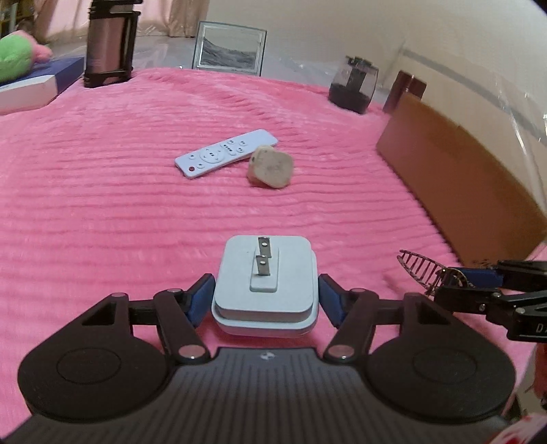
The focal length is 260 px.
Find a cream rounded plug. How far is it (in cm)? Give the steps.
Position in the image: (272, 166)
Endpoints: (248, 163), (293, 171)
Span in the image = sqrt((293 - 248)**2 + (171 - 163)**2) = 46 px
Physical span ~ 5.5 cm
Depth = focal length * physical span / span in the image = 260 * 5.5 / 46 = 31.1 cm
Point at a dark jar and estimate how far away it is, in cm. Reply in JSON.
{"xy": [353, 85], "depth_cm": 62.2}
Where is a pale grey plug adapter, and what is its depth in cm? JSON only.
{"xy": [265, 287], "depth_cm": 12.8}
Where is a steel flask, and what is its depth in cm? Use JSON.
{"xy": [109, 44], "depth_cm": 40.6}
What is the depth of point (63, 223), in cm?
18.5
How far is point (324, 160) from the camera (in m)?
0.38
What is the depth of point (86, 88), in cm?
42.9
